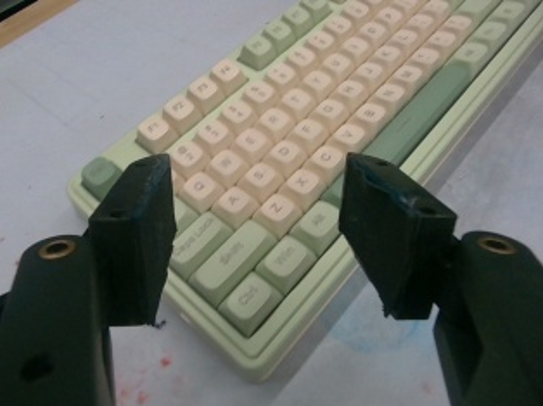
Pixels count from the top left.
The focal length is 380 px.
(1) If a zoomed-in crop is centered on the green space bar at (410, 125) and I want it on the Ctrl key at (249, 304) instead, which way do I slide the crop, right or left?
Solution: Left
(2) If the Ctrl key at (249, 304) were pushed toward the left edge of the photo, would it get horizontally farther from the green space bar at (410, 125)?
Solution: Yes
